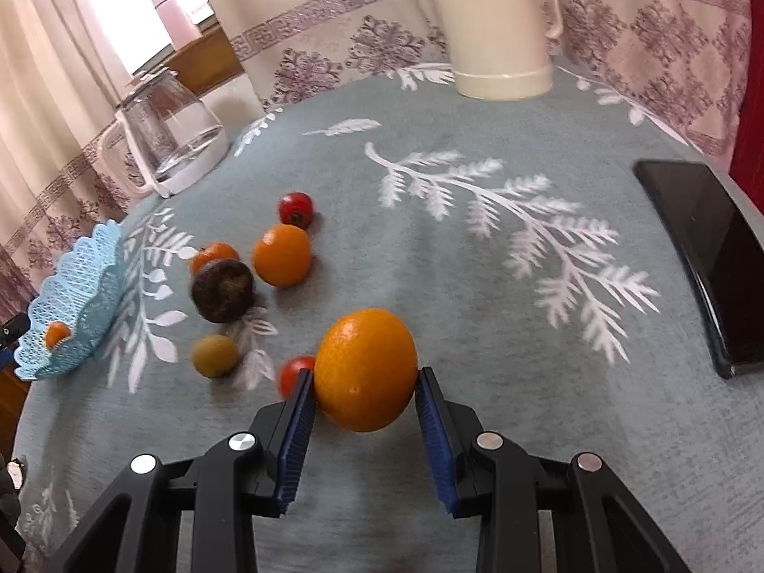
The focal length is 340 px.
If a photographer sorted just the large orange at [366, 369] and the whole cream jug into near and far layers, would the whole cream jug go in the background or the foreground?
(1) the background (2) the foreground
1

In the camera image, the whole cream jug is absent from which side of the large orange at [366, 369]: left or right?
(1) right (2) left
2

Suppose the large orange at [366, 369] gets towed away from the dark brown fruit at [221, 291]. Which side of the large orange at [366, 369] is at the front, right or left?
(1) right (2) left
1

Moving a pointer leftward across the image, is the dark brown fruit at [221, 291] reached after the whole cream jug?
(1) no (2) yes
2

Turning the camera which way, right or left, would fail to move the small greenish fruit at [215, 355] toward the centre of the frame?
(1) right (2) left
1

Starting from the middle of the photo, should the arm slide right or left to touch the small greenish fruit at [215, 355]?
(1) right (2) left
2

